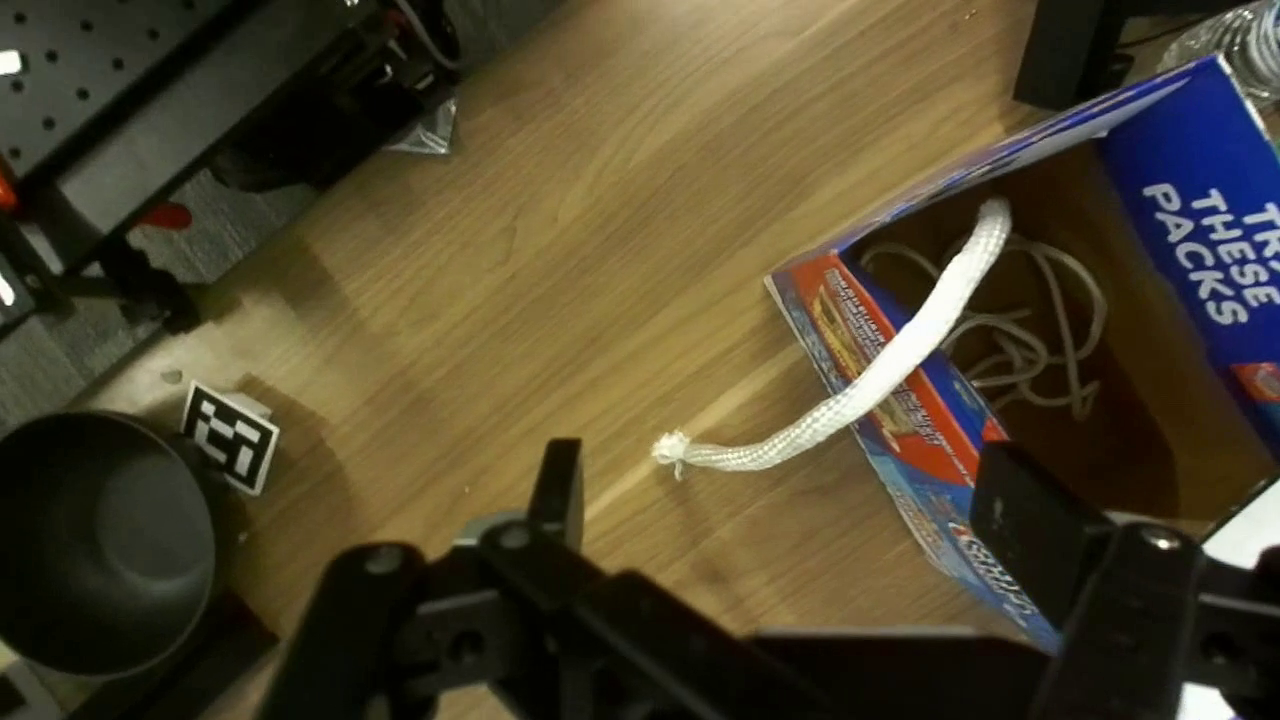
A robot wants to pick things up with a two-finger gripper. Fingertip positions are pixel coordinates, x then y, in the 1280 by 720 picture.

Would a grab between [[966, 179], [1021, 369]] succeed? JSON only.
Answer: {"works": false, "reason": "off_balance"}

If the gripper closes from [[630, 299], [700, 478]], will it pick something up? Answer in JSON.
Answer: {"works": false, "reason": "misses"}

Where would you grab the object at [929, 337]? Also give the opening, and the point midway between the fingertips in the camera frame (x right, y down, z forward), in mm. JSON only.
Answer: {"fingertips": [[818, 364], [895, 405]], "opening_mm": 38, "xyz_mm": [91, 9, 313]}

